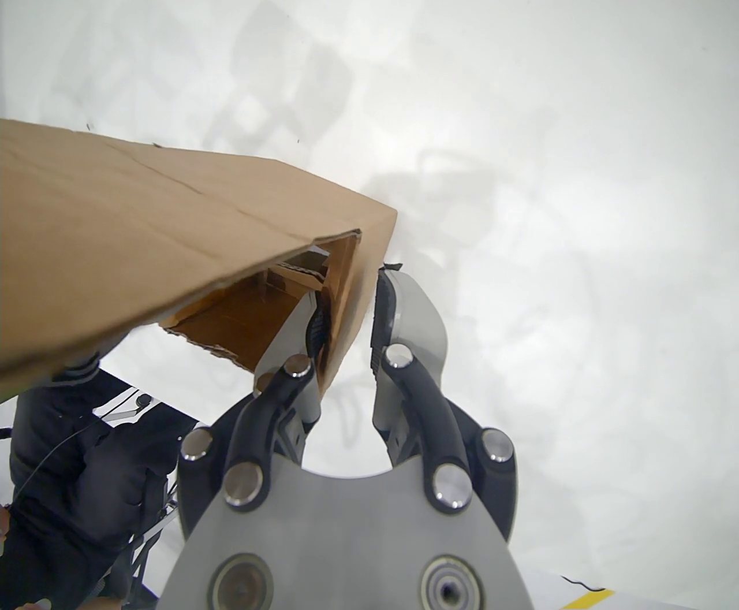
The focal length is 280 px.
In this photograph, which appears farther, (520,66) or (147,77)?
(147,77)

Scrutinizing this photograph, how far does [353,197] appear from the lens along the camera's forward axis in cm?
14.2

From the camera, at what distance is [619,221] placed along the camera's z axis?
0.128m

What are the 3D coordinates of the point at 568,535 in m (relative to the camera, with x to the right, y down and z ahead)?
(0.190, 0.208, 0.215)

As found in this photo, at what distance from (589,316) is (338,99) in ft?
0.607

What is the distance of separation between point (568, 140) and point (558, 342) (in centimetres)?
11.1

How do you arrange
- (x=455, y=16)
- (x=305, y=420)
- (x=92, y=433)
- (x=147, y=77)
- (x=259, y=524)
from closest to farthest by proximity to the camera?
(x=259, y=524), (x=305, y=420), (x=455, y=16), (x=147, y=77), (x=92, y=433)

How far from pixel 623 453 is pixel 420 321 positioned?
0.210 meters

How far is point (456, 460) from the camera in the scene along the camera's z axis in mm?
61

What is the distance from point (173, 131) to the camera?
0.174 metres

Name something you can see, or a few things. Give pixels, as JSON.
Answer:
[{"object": "carton", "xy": [174, 231]}]

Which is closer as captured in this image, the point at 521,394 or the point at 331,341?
the point at 331,341

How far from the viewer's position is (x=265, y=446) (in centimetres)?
6.5

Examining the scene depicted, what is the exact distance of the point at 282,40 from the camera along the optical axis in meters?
0.138

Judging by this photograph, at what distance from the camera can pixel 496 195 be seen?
14.0 cm

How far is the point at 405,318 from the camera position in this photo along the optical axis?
9.9 centimetres

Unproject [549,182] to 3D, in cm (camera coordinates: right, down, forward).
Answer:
(9.9, -5.7, 13.1)

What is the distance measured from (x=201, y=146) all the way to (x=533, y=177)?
19.5cm
